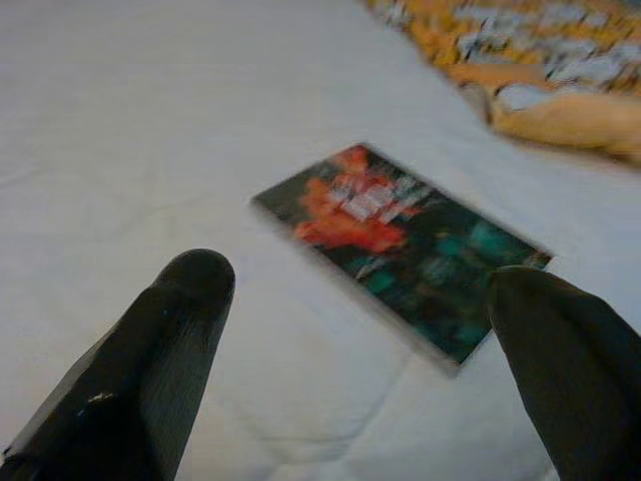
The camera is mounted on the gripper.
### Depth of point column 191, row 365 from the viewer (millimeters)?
78 mm

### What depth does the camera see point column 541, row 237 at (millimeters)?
350 mm

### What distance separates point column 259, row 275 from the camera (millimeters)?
296 mm

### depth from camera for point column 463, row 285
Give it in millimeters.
295 mm

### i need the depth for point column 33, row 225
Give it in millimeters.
315 mm

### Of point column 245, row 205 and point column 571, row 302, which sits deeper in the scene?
point column 245, row 205

